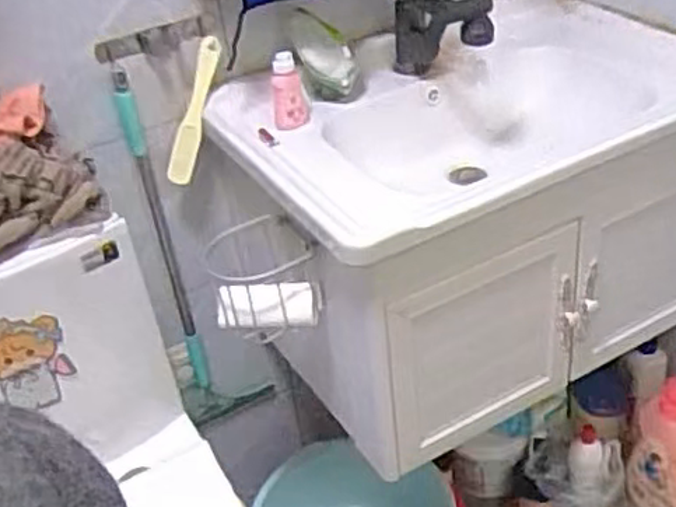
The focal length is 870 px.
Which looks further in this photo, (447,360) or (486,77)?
(486,77)

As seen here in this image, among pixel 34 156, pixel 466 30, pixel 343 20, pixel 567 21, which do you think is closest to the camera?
pixel 34 156

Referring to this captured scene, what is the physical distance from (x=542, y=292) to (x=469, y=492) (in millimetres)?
621

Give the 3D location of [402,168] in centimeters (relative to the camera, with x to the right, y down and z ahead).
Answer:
(9.9, -13.0, 133.2)

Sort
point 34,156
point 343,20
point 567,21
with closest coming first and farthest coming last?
point 34,156 → point 343,20 → point 567,21

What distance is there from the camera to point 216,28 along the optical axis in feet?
3.972

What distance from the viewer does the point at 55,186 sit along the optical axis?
3.472 feet

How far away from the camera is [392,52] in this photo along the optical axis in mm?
1339

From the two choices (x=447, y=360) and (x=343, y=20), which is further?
(x=343, y=20)

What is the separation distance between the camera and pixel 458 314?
3.743 feet

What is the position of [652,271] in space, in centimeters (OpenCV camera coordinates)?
(47.8, 2.7, 131.0)

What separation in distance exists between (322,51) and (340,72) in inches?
1.55

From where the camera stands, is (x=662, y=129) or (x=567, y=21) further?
(x=567, y=21)

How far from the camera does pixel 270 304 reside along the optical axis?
1168 millimetres

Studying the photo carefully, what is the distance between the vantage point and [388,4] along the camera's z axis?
51.33 inches

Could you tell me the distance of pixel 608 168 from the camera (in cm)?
112.3

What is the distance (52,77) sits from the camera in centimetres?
114.0

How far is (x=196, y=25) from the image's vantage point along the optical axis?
119.2 centimetres

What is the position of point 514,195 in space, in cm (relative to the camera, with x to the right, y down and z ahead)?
(21.5, -7.1, 105.4)

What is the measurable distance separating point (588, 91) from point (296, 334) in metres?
0.614

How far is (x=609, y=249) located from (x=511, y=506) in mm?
656

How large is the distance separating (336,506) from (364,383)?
1.878 ft

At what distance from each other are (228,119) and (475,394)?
0.528m
